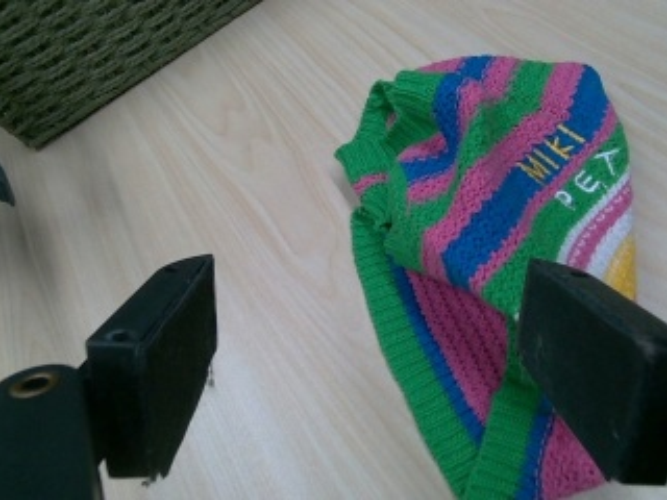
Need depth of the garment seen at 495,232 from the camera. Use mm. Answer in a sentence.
That's 166 millimeters.
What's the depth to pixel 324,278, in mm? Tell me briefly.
Approximately 237 millimeters.
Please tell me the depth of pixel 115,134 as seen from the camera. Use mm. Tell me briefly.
Depth: 336 millimeters.
